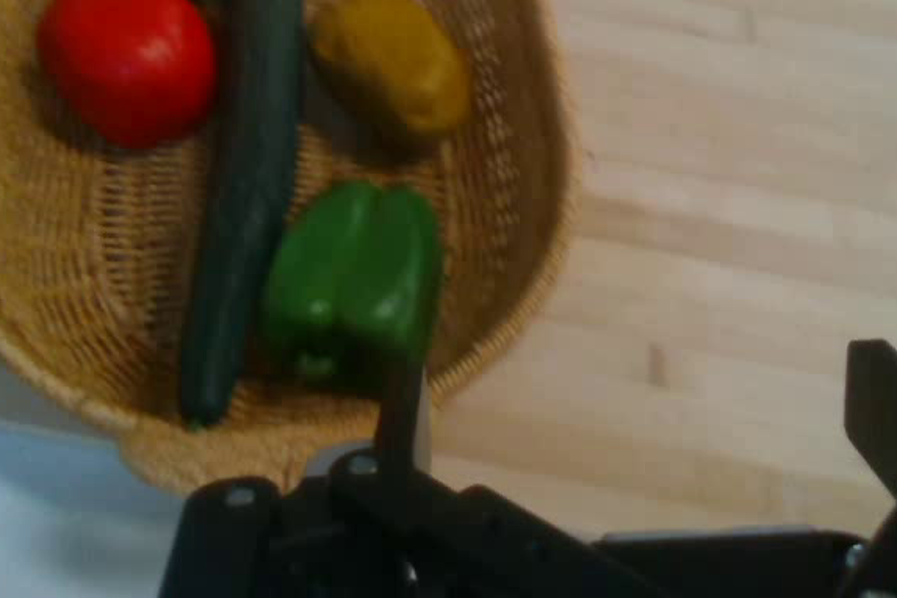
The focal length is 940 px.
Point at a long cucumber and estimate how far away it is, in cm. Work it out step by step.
Position in the image: (246, 138)
Endpoints: (216, 134), (298, 144)
Size in the image = √((298 - 216)² + (144 - 134)²) = 83 px
True size ≈ 3.7 cm
Distance = focal length × true size / size in the image = 940 × 3.7 / 83 = 41.9 cm
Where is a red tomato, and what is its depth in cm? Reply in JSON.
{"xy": [127, 57], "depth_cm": 41.4}
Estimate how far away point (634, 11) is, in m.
0.552
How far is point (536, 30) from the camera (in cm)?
44.3
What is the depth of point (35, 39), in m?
0.471
